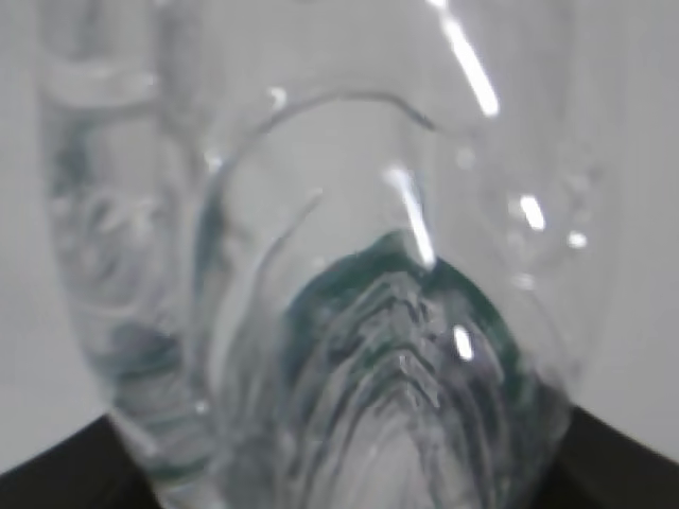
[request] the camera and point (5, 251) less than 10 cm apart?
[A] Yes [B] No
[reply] [B] No
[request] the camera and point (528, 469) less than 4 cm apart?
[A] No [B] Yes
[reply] [A] No
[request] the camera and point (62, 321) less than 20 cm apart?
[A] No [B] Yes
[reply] [A] No
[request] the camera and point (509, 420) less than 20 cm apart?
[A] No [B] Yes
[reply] [B] Yes
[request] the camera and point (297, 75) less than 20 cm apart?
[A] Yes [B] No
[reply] [B] No
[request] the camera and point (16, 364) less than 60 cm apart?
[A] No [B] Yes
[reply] [B] Yes
